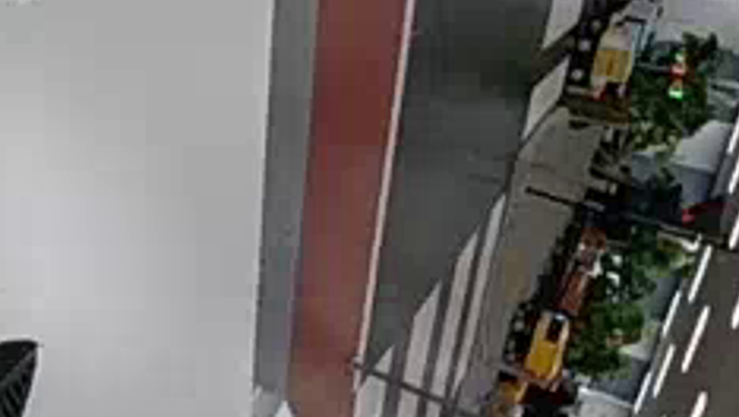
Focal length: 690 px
The spot at pixel column 601, row 137 appears at a camera distance of 10.22 metres.
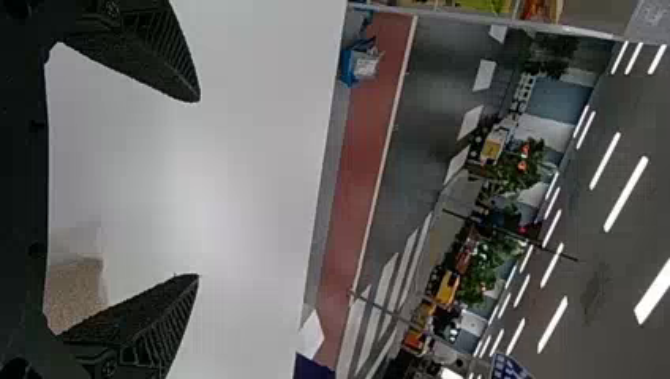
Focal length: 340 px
The spot at pixel column 370, row 346 appears at a camera distance of 5.60 metres.
